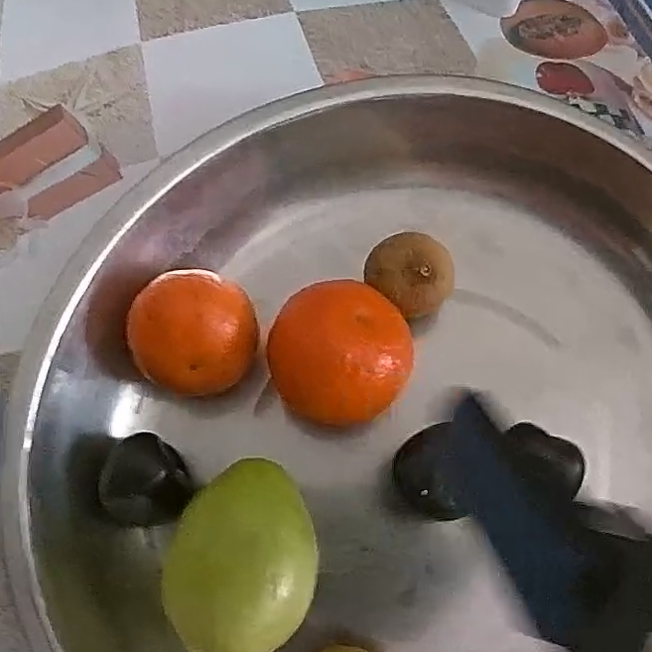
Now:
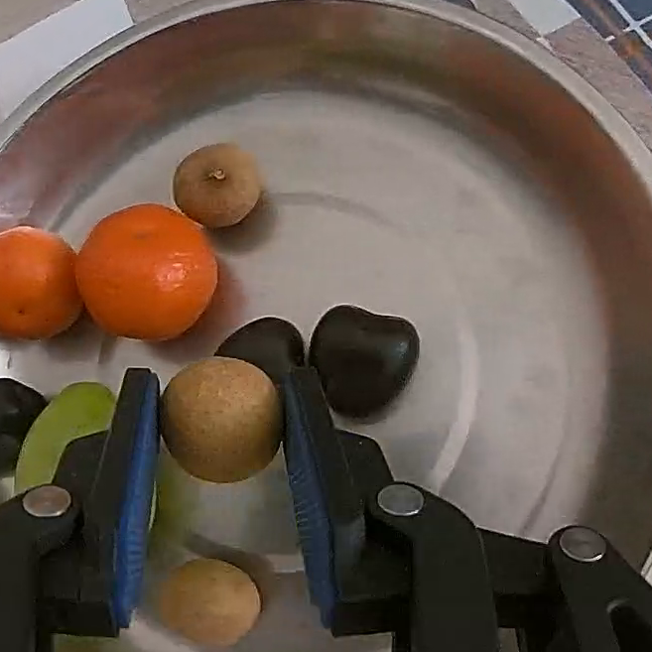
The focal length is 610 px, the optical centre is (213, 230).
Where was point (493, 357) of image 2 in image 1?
[620, 483]
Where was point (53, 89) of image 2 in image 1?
[257, 123]
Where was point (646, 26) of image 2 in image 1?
out of view
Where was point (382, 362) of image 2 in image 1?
[561, 483]
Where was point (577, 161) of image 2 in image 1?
out of view
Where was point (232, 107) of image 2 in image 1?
[426, 191]
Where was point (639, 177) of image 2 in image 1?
out of view
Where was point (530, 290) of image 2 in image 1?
out of view
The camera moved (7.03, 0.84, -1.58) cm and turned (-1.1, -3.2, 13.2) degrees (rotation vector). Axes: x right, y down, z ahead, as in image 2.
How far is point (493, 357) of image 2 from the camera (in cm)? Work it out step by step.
In image 1: (620, 483)
Lens distortion: too large to triangulate
Depth by eye ≈ 15.6 cm
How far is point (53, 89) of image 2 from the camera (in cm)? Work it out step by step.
In image 1: (257, 123)
Lens distortion: too large to triangulate
Depth by eye ≈ 19.9 cm
